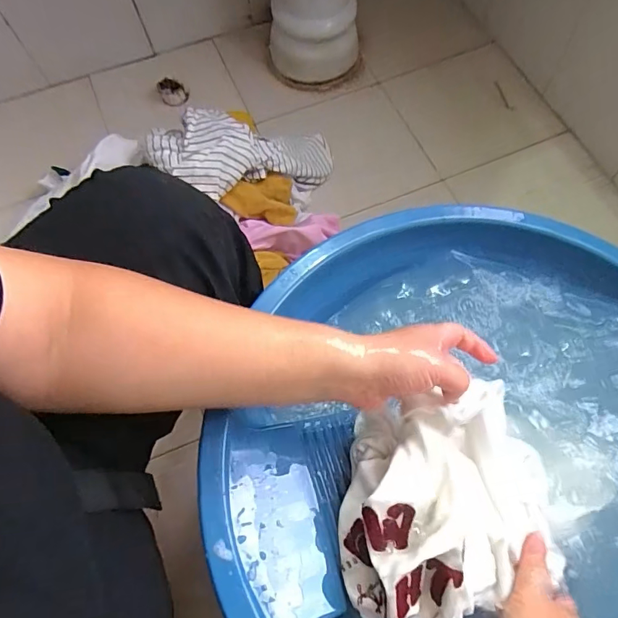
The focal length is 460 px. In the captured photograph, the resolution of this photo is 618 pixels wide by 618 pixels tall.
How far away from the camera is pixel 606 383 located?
431mm

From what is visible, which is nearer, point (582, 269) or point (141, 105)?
point (582, 269)

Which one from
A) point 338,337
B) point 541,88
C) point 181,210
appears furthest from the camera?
point 541,88

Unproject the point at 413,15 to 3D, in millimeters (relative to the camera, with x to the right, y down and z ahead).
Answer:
(307, -854, 1388)

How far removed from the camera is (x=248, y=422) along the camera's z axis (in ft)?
1.294

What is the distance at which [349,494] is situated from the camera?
37.2 centimetres

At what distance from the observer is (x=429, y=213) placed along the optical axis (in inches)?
18.81

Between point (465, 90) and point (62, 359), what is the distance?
106.0 centimetres

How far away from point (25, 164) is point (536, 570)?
133.1 centimetres

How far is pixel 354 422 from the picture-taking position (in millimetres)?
425

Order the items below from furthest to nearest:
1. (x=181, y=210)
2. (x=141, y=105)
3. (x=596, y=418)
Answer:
(x=141, y=105), (x=596, y=418), (x=181, y=210)

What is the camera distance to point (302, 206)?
35.95 inches

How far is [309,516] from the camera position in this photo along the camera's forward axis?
36.8cm

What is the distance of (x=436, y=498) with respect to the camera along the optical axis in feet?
1.111

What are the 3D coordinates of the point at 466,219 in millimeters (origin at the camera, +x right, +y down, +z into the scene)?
(162, -91, 474)

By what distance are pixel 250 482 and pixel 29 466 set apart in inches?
6.19

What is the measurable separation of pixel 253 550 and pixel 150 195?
0.287m

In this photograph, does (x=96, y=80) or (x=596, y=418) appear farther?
(x=96, y=80)

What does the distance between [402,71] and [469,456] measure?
3.191 feet

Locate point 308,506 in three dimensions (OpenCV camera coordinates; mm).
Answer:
(-1, 164, 372)

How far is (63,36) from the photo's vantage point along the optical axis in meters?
1.290

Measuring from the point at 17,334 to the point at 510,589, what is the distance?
40.9cm

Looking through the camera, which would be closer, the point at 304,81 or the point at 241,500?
the point at 241,500
